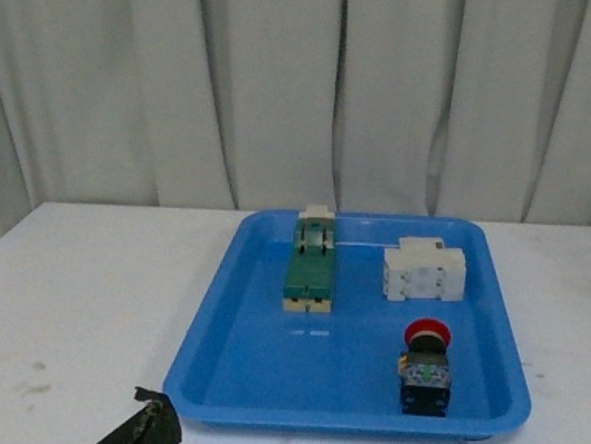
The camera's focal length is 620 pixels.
Going straight from the blue tray at (259, 365) to the white blocky component at (421, 269) covers 6.9in.
In reality, the white blocky component at (421, 269) is 3.1in wide.
Seen from the camera, the white blocky component at (421, 269) lies at a depth of 22.9in.
